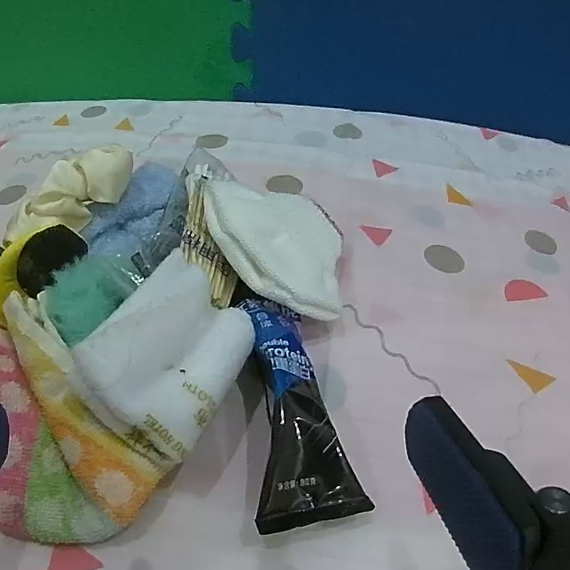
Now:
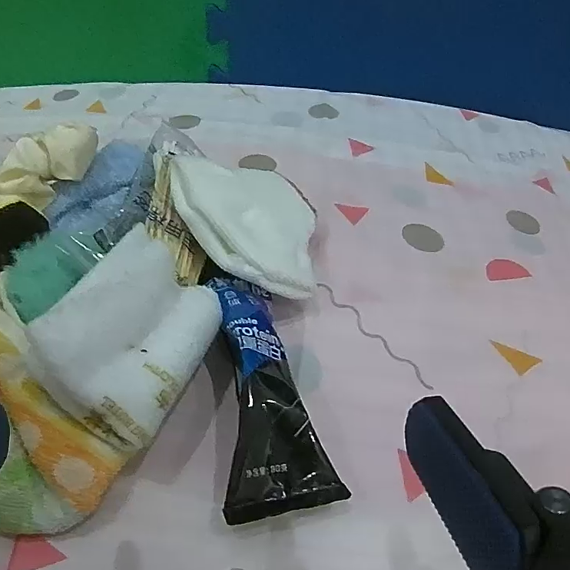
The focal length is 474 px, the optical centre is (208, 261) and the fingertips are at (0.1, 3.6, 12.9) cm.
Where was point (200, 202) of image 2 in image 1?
[233, 226]
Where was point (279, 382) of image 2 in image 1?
[309, 400]
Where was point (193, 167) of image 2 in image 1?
[226, 191]
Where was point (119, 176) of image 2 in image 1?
[153, 199]
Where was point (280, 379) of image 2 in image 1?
[309, 398]
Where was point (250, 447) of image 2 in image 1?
[280, 462]
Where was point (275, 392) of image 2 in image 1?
[305, 410]
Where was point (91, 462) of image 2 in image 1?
[130, 475]
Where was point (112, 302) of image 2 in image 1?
[153, 325]
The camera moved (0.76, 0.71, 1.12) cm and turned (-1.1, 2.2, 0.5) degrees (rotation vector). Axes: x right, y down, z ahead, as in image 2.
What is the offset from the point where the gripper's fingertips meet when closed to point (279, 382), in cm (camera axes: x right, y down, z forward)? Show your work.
In image 1: (309, 400)
Lens distortion: too large to triangulate
Estimated depth ≈ 19.1 cm
Right of the camera = (x − centre x) × depth / focal length = (279 − 208) × 19.1 / 474 = 2.9 cm
Down from the camera = (y − centre y) × depth / focal length = (382 − 261) × 19.1 / 474 = 4.9 cm
From the fingertips = (right, down, depth) − fingertips = (2.9, 4.9, 19.1) − (0.1, 3.6, 12.9) = (2.8, 1.3, 6.2) cm
Would the fingertips close on that exact spot? no
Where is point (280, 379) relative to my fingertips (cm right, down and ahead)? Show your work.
In image 1: (309, 398)
Lens distortion: too large to triangulate
Estimated depth ≈ 19.2 cm
Right of the camera ≈ 3.0 cm
Down from the camera ≈ 5.0 cm
From the fingertips = (right, down, depth) − fingertips = (3.0, 5.0, 19.2) − (0.1, 3.6, 12.9) = (2.9, 1.4, 6.3) cm
Would the fingertips close on that exact spot? no
